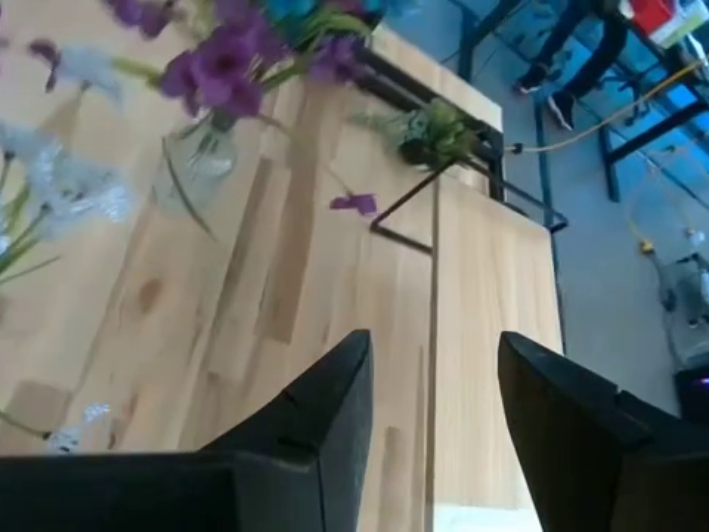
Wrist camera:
In camera coordinates, pixel column 562, row 429 has a depth of 7.1 cm.
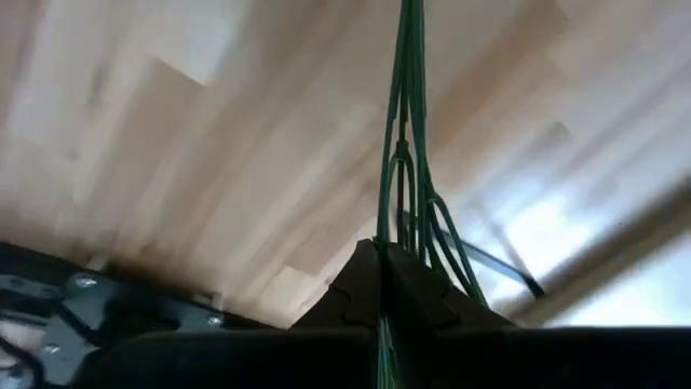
In camera coordinates, pixel column 165, row 126 has a depth of 23.4 cm.
